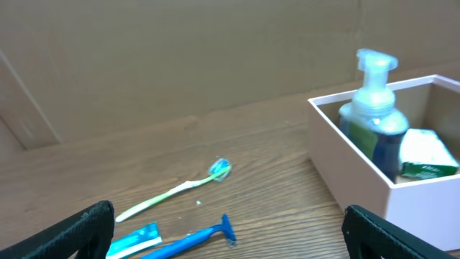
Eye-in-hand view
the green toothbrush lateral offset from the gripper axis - left 0.7 inches
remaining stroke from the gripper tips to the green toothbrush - 9.8 inches
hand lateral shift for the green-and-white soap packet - right 9.5 inches
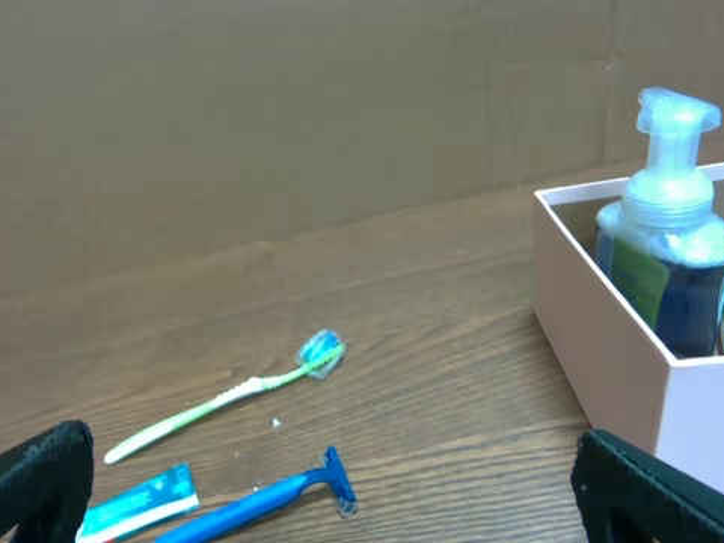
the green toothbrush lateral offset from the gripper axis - left 0.5 inches
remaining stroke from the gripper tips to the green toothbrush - 9.8 inches
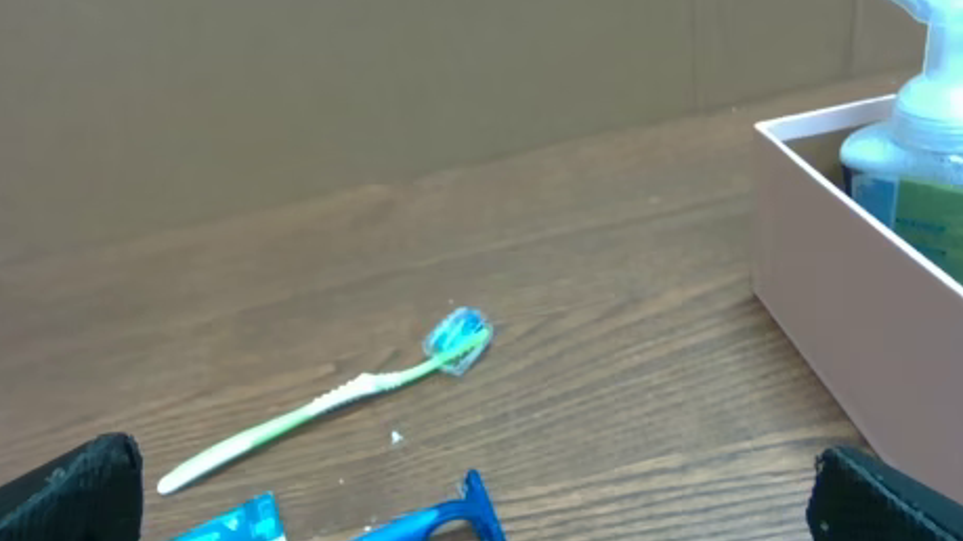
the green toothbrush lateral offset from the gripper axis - left 0.5 inches
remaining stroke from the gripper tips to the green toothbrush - 9.8 inches
